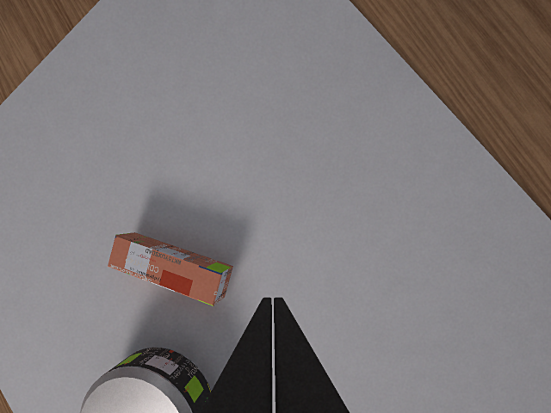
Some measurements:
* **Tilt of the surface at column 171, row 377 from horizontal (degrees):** 89
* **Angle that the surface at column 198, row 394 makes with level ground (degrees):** 90
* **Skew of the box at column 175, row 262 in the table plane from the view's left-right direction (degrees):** 16
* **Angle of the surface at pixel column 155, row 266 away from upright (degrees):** 90
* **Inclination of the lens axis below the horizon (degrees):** 79
